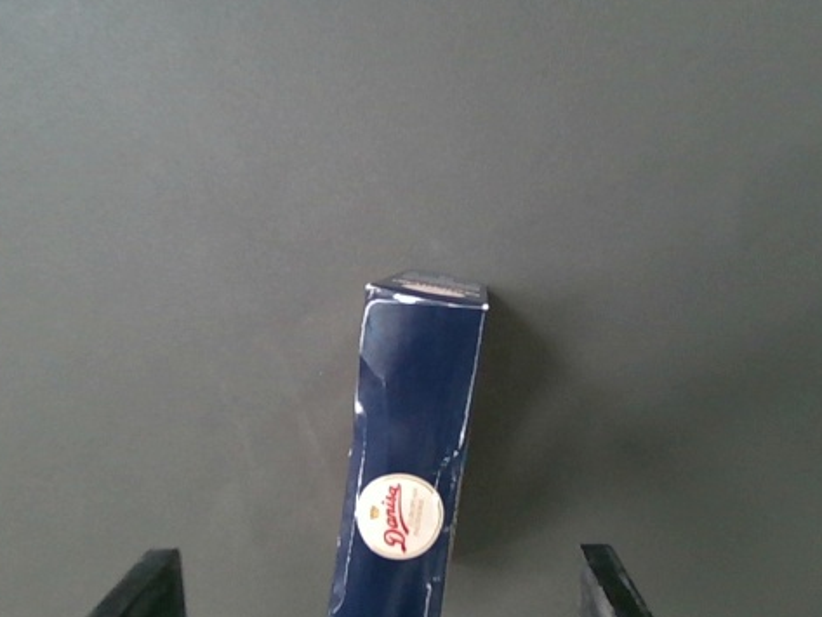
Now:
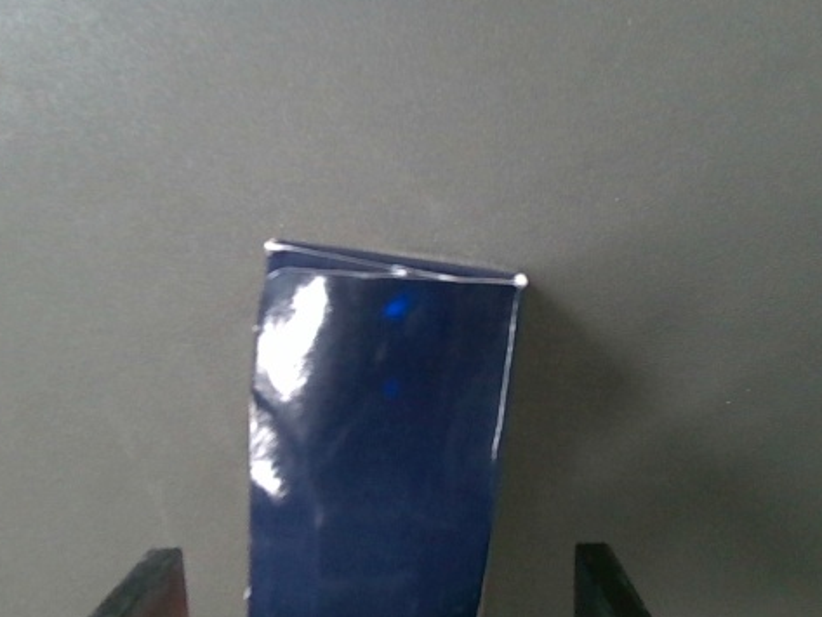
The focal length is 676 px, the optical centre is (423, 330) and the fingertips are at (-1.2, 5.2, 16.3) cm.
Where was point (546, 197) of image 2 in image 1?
[507, 240]
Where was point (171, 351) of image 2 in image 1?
[257, 332]
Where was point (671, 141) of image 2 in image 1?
[586, 208]
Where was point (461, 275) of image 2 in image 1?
[456, 302]
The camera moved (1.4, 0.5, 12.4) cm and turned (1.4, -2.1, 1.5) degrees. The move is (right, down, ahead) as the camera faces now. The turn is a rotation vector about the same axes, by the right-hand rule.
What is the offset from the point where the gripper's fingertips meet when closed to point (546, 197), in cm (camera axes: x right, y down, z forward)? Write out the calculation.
Same point in image 1: (507, 240)
Lens distortion: small
With the camera's turn undone = (507, 240) rotated by (-1.4, 2.1, -1.5) degrees = (530, 254)
Parallax in y = 254 − 197 = 57 px
Pixels from centre = 254 − 330 = -76 px
Depth = (focal length × move down − pixels from centre × move ahead) / parallax = (676 × 0.5 − (-76) × 12.4) / 57 = (338 − (-942.4)) / 57 = 1280.4 / 57 = 22.5 cm
Right of the camera = (x − centre x) × depth / focal length = (546 − 423) × 22.5 / 676 = 4.1 cm
Down from the camera = (y − centre y) × depth / focal length = (197 − 330) × 22.5 / 676 = -4.4 cm
Offset = (right, down, depth) − fingertips = (4.1, -4.4, 22.5) − (-1.2, 5.2, 16.3) = (5.3, -9.6, 6.2) cm
Between the fingers? no
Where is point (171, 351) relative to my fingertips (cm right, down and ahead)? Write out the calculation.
Same point in image 1: (257, 332)
Lens distortion: small
With the camera's turn undone = (257, 332) rotated by (-1.4, 2.1, -1.5) degrees = (283, 352)
Parallax in x = 283 − 171 = 112 px
Pixels from centre = 283 − 423 = -140 px
Depth = (focal length × move right − pixels from centre × move ahead) / parallax = (676 × 1.4 − (-140) × 12.4) / 112 = (946.4 − (-1736)) / 112 = 2682.4 / 112 = 23.9 cm
Right of the camera = (x − centre x) × depth / focal length = (171 − 423) × 23.9 / 676 = -8.9 cm
Down from the camera = (y − centre y) × depth / focal length = (351 − 330) × 23.9 / 676 = 0.7 cm
Offset = (right, down, depth) − fingertips = (-8.9, 0.7, 23.9) − (-1.2, 5.2, 16.3) = (-7.7, -4.5, 7.6) cm
Between the fingers? no
